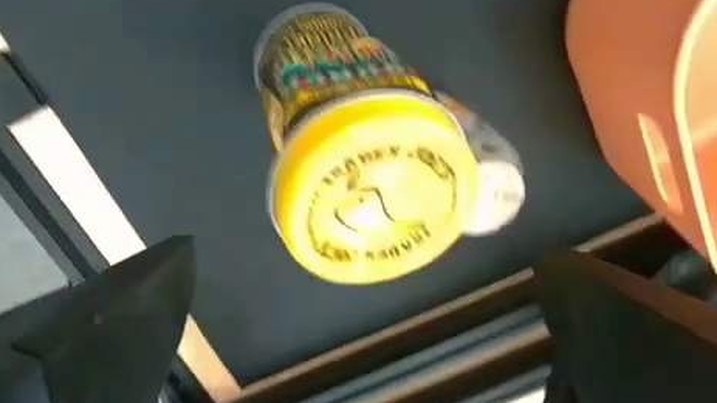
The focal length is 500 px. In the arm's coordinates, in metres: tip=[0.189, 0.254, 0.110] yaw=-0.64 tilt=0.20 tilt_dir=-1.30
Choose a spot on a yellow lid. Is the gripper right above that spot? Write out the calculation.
Yellow lid: pixel (369, 192)
Going straight down, the gripper lands at: (358, 226)
Error right in the image: about 0.002 m
Error up in the image: about 0.009 m
Image right, in the arm's axes = (cos(yaw), sin(yaw)) = (cos(-0.64), sin(-0.64)) = (0.802, -0.597)
Image up, in the arm's axes = (-sin(yaw), cos(yaw)) = (0.597, 0.802)
Move = error right * image right + error up * image up = 0.002 * (0.802, -0.597) + 0.009 * (0.597, 0.802) = (0.007, 0.006) m
Target = tip + move = (0.189, 0.254) + (0.007, 0.006) = (0.196, 0.260) m
Length of the move = sqrt(0.007^2 + 0.006^2) = 0.009 m
Lined up (within 0.02 m)? 0.009 < 0.02, so yes
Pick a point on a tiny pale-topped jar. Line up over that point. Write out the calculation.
Tiny pale-topped jar: pixel (494, 192)
Going straight down, the gripper lands at: (358, 226)
Error right in the image: about 0.060 m
Error up in the image: about -0.022 m (as if seen from straight overhead; perspective puts the point's pixel above the landing spot)
Image right, in the arm's axes = (cos(yaw), sin(yaw)) = (cos(-0.64), sin(-0.64)) = (0.802, -0.597)
Image up, in the arm's axes = (-sin(yaw), cos(yaw)) = (0.597, 0.802)
Move = error right * image right + error up * image up = 0.060 * (0.802, -0.597) + (-0.022) * (0.597, 0.802) = (0.035, -0.053) m
Target = tip + move = (0.189, 0.254) + (0.035, -0.053) = (0.224, 0.201) m
Length of the move = sqrt(0.035^2 + (-0.053)^2) = 0.064 m
Lined up before the move (within 0.02 m)? 0.064 >= 0.02, so no
